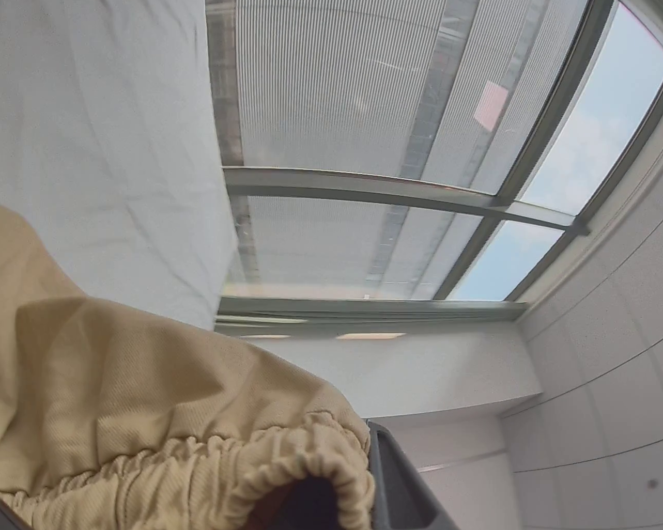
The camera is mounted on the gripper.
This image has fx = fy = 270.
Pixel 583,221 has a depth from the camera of 1.60 m.
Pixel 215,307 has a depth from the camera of 1.22 m.
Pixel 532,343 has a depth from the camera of 2.09 m.
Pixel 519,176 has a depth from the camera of 1.39 m.
